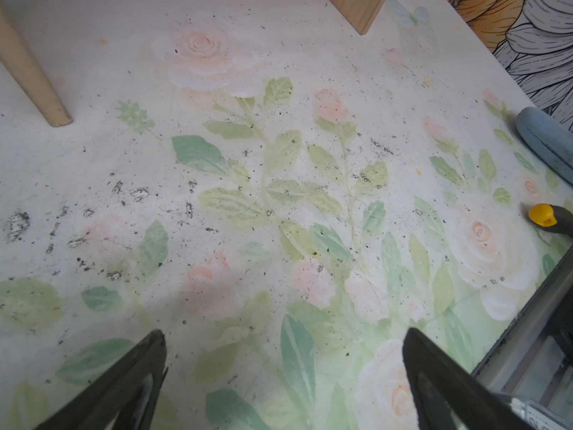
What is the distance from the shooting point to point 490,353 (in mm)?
231

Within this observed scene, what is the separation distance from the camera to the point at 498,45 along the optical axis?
514 millimetres

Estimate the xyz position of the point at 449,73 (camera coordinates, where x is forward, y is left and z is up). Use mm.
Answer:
(395, -272, 221)

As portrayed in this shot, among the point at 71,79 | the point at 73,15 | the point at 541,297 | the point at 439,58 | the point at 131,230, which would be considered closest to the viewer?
the point at 131,230

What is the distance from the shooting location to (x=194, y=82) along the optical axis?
0.232m

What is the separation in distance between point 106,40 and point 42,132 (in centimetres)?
10.5

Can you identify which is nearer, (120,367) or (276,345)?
(120,367)

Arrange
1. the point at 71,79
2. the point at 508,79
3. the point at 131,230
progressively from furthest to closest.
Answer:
the point at 508,79 > the point at 71,79 > the point at 131,230

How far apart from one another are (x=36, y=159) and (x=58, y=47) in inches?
4.17

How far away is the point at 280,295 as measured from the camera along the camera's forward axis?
7.39 inches

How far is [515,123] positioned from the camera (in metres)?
0.379

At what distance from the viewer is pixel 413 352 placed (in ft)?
0.300

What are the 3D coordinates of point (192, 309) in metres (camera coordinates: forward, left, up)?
(0.167, 0.064, -0.060)

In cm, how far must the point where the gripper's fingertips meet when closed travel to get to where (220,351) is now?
8.8

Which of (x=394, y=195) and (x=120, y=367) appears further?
(x=394, y=195)

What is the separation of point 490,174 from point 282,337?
0.346m

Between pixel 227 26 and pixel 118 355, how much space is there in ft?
1.020

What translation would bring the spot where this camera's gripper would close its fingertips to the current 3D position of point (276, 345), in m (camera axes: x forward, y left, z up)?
(0.079, 0.007, -0.039)

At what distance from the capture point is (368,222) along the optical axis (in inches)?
9.34

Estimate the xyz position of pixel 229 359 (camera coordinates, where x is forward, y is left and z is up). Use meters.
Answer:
(0.163, 0.038, -0.089)

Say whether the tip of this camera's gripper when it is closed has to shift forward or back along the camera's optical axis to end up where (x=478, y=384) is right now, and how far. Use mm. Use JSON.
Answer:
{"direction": "back", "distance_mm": 27}

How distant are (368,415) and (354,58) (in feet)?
1.217

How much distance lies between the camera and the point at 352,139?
0.887 feet

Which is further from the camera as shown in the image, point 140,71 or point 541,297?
point 541,297

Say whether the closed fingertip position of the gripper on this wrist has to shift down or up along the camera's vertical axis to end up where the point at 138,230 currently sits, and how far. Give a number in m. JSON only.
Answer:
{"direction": "up", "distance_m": 0.037}

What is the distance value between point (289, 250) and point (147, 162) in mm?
132

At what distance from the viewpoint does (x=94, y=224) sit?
16.6cm
